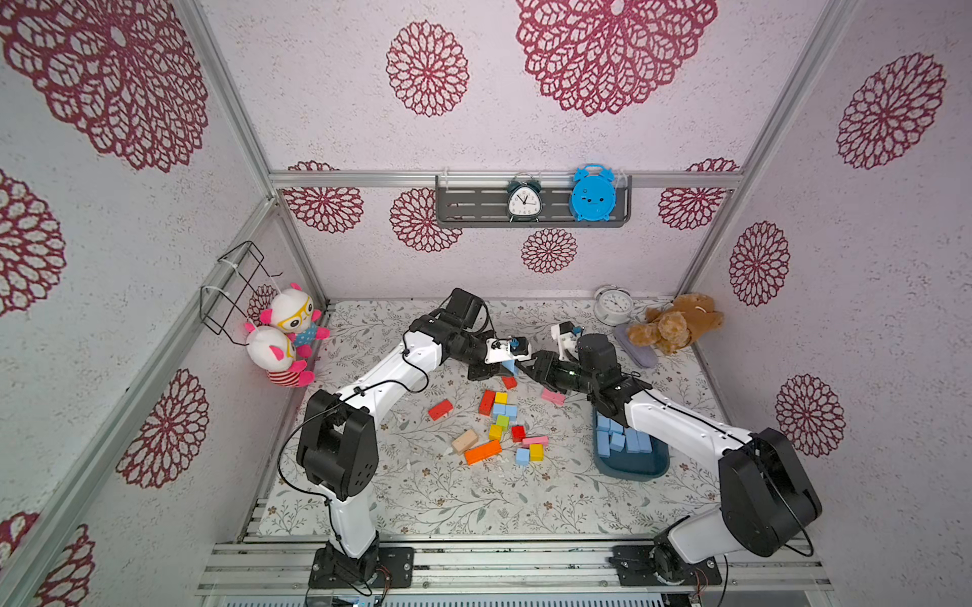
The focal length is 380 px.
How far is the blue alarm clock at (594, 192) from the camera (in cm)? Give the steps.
Physical size ≈ 10.8 cm
Endpoints: (571, 192), (616, 192)
Size in the image = 616 - 571 = 45 px
Depth = focal length · physical size / size in the image = 380 · 10.8 / 45 = 91.2 cm
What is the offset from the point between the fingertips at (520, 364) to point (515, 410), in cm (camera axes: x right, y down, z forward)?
-0.3, 12.5, 10.7
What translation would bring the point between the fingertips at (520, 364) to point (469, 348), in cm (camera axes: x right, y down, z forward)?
-11.2, -4.1, -11.8
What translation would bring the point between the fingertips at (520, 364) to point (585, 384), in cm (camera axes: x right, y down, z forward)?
11.1, 2.8, -12.9
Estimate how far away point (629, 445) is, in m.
0.907
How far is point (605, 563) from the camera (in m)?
0.771
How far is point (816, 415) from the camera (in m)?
0.778
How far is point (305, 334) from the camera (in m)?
1.024
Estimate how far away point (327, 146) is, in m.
0.902
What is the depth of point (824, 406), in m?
0.759
